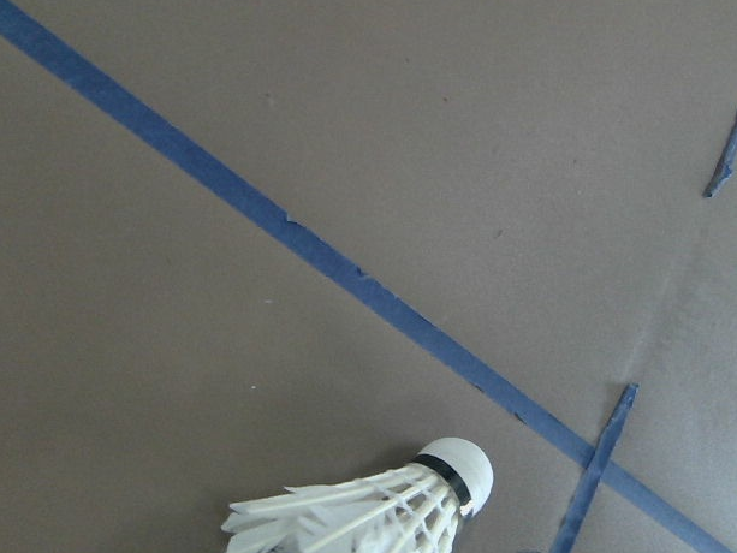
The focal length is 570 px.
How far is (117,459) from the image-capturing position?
0.16m

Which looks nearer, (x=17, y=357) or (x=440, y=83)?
(x=17, y=357)

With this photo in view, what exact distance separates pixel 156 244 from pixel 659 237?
0.22 m

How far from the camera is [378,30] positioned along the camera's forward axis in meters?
0.21

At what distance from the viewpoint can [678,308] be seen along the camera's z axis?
10.64 inches

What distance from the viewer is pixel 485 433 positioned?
8.57 inches

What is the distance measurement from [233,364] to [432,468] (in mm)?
72

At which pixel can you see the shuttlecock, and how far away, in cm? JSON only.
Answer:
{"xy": [382, 516], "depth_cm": 15.4}

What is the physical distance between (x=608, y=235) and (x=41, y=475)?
23.5cm

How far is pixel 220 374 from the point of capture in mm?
178

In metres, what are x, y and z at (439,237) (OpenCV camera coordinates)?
(0.027, -0.015, 0.217)

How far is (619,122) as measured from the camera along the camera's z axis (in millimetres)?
263

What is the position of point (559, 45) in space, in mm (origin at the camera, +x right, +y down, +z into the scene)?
(84, -102, 251)

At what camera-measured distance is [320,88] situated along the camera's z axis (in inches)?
7.91

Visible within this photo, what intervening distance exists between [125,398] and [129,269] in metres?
0.04

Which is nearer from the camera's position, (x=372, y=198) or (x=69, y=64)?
(x=69, y=64)

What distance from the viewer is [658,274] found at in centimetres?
26.6

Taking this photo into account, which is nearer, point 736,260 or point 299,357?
point 299,357
